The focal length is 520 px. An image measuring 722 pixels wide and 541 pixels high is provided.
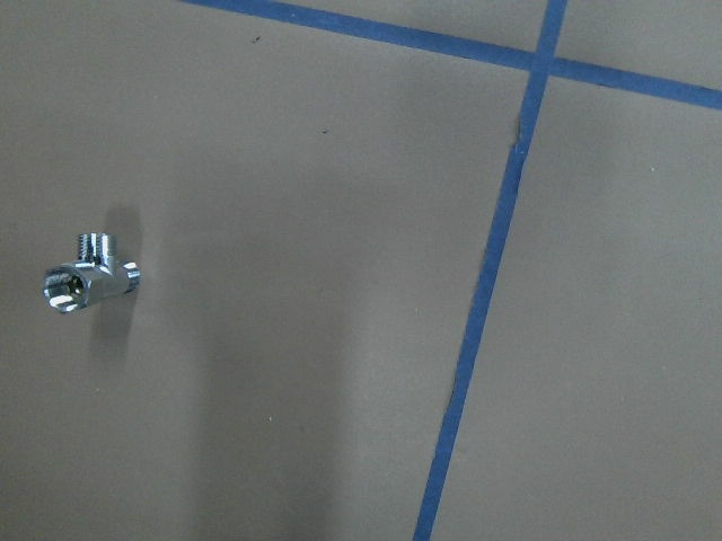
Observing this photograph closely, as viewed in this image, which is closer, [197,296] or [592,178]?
[592,178]

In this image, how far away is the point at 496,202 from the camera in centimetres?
29.4

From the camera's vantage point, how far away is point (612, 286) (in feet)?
0.96

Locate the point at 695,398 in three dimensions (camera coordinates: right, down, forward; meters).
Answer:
(0.191, 0.074, 0.296)

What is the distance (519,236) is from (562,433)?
0.12 meters

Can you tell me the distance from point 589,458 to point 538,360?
0.217 ft

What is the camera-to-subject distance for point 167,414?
0.32 meters

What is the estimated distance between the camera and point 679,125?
28.2 cm

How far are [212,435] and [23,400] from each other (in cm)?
12.3

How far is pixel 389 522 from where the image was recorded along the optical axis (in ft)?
1.04

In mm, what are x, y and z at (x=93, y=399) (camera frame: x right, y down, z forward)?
(-167, 82, 324)

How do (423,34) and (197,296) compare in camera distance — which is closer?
(423,34)

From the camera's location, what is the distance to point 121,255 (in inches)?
12.33

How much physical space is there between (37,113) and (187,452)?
0.22m

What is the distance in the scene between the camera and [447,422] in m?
0.31

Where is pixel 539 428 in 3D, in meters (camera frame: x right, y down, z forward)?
(0.105, 0.094, 0.305)

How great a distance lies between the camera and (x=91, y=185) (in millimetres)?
310

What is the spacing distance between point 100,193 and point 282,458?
194 millimetres

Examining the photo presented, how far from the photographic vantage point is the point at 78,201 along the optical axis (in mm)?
312

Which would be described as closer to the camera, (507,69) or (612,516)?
(507,69)

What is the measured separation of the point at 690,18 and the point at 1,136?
1.304ft
